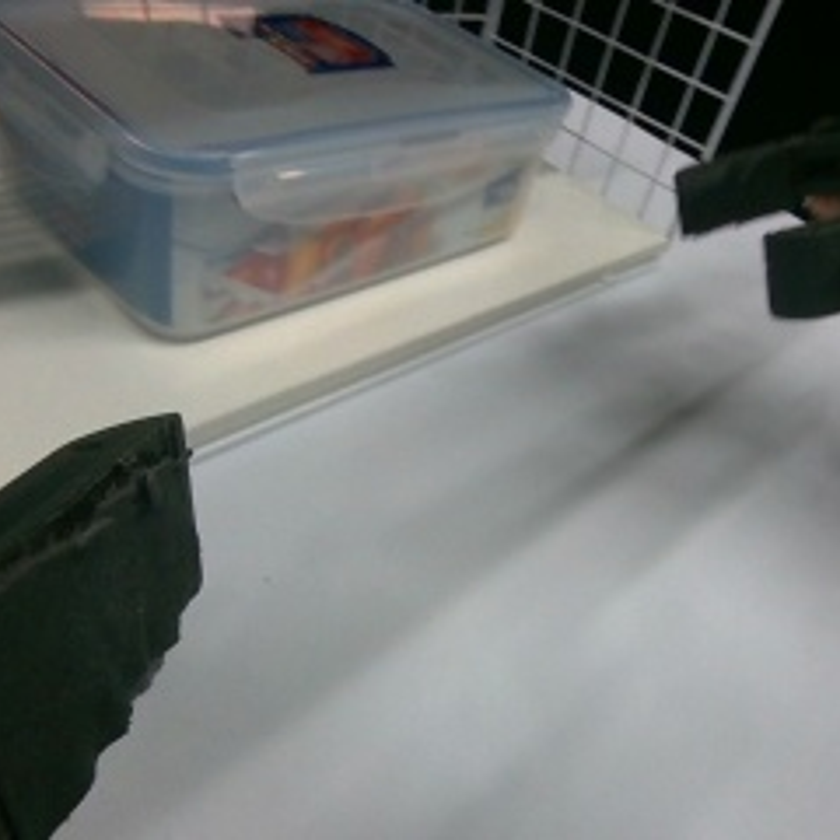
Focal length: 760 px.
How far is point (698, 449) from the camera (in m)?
0.300
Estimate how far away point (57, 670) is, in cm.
6.1
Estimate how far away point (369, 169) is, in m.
0.247
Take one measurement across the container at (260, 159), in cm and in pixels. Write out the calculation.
True size ≈ 19.2 cm
Opposite edges: (8, 171), (530, 171)
Apparent size = 530 - 8 = 522 px
